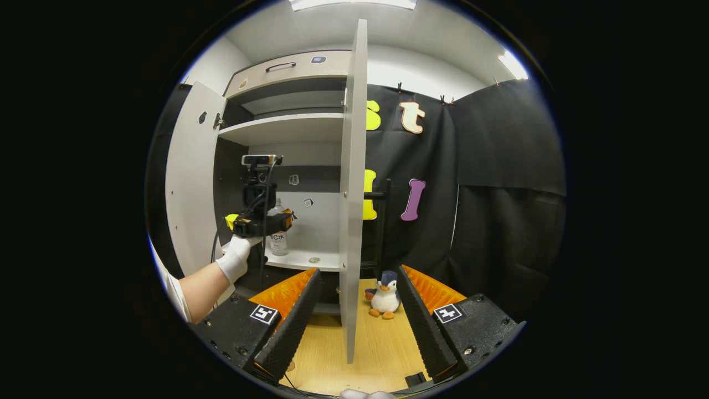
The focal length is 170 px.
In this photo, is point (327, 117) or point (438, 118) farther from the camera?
point (438, 118)

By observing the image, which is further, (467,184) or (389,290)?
(467,184)

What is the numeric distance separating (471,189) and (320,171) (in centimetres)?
91.8

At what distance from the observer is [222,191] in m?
0.47

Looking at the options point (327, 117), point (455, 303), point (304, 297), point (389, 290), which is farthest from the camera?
point (389, 290)

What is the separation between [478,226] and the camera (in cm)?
82.8

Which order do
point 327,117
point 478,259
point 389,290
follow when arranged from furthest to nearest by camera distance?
point 478,259 → point 389,290 → point 327,117

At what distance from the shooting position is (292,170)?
57.8cm

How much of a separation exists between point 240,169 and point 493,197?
1311 millimetres

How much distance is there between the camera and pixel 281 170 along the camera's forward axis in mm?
575

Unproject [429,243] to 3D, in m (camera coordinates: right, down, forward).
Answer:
(0.510, 0.233, 1.049)

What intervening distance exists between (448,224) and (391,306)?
76.1 centimetres

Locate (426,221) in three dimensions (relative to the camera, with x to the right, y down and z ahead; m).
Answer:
(0.464, 0.062, 1.013)

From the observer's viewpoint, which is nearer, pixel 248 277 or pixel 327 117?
pixel 327 117

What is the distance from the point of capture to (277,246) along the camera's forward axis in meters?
0.47

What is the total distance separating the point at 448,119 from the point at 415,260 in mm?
1183

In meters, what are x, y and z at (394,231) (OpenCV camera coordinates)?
(0.242, 0.128, 1.003)

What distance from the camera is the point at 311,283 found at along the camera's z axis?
12.1cm

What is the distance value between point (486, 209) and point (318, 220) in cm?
93.9

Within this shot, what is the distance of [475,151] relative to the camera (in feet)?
2.52

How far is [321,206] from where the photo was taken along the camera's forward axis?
23.63 inches

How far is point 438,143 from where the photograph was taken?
3.013 feet

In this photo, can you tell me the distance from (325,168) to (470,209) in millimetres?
921
